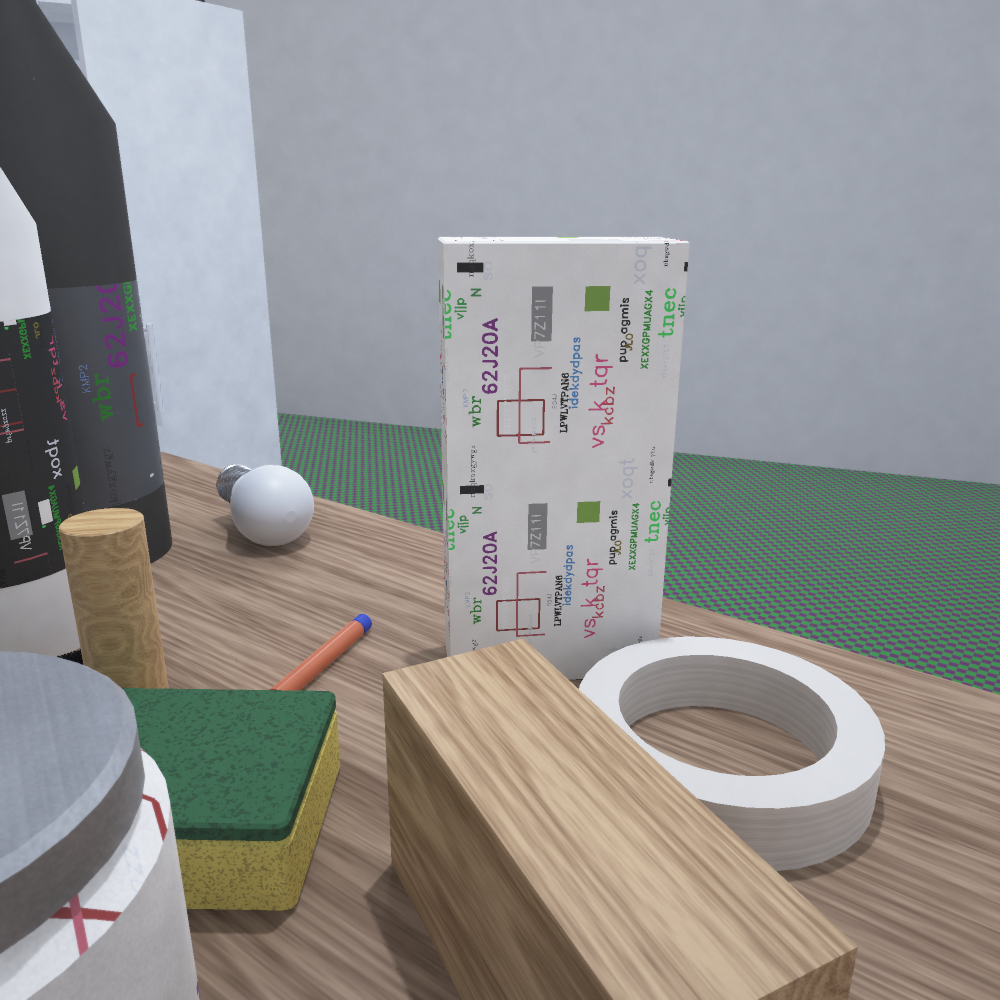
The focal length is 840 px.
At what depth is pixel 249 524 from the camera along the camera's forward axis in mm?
481

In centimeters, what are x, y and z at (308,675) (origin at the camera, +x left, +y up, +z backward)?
(8.1, -7.4, -35.6)

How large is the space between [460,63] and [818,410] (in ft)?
5.577

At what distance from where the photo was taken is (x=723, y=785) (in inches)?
10.33

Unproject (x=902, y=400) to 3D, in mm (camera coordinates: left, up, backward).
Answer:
(-1310, 324, -2736)

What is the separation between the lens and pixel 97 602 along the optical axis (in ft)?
0.953

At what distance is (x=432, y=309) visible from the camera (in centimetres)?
319.9

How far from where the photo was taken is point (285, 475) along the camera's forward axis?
19.26 inches

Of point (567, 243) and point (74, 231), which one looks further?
point (74, 231)

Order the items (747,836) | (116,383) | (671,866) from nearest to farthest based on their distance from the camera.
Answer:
(671,866) < (747,836) < (116,383)

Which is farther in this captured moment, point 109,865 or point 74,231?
point 74,231

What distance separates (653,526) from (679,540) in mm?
1956

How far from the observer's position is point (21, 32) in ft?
1.276

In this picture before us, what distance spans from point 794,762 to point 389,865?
15.3 cm

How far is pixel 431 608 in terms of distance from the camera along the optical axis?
0.429 metres

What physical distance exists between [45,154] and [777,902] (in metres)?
0.424

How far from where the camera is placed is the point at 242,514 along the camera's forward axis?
481 millimetres
